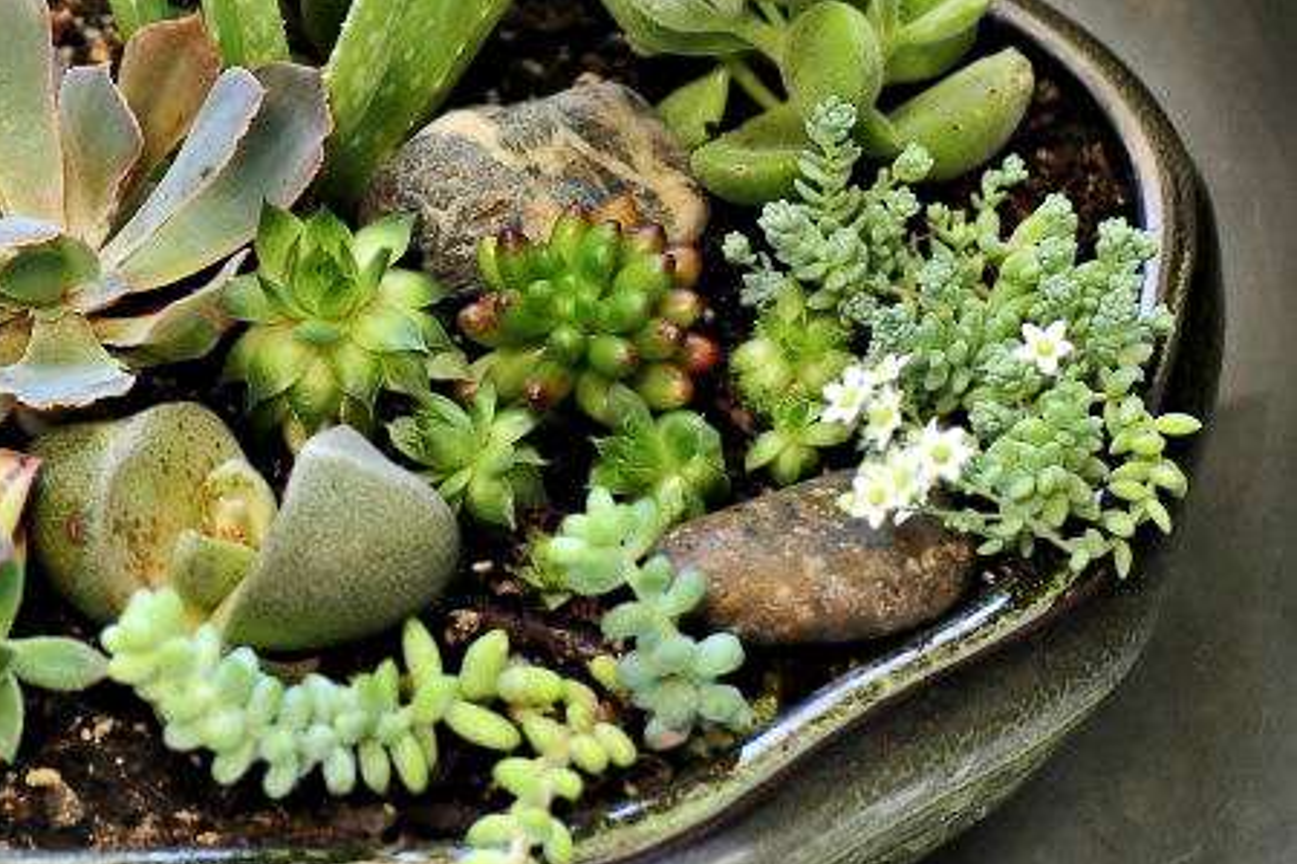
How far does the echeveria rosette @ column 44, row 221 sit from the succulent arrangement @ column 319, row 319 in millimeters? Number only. 48
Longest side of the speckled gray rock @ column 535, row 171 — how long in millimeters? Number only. 55
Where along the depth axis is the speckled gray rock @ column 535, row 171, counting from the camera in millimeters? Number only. 763
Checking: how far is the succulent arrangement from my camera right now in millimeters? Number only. 726
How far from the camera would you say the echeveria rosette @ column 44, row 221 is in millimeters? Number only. 725
